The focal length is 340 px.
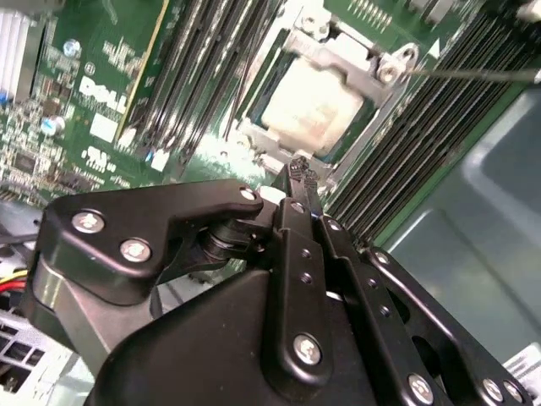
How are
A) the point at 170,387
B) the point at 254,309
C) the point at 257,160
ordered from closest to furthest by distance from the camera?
the point at 170,387
the point at 254,309
the point at 257,160

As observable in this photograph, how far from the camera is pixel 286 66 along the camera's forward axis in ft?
0.544

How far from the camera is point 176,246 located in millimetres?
100

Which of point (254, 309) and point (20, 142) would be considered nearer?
point (254, 309)

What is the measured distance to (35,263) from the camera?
0.241ft

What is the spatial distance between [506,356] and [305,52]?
15.3 centimetres

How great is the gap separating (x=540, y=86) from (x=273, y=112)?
138 mm

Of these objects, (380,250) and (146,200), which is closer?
(146,200)

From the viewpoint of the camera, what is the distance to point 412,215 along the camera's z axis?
0.681 feet

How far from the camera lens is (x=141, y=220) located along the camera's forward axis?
80mm

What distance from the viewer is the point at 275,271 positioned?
88 mm

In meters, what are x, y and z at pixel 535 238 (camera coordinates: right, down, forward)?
(0.109, 0.015, 0.136)

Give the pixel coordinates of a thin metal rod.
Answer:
(473,74)

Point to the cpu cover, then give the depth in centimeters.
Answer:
(343,53), 16.2 centimeters

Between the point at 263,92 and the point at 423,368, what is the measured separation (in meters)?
0.143

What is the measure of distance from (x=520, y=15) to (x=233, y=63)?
0.131 metres

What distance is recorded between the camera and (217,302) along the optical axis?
7.4 centimetres

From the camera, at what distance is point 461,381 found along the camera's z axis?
0.279 ft

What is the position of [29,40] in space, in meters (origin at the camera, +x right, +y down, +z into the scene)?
(-0.116, -0.078, 0.160)
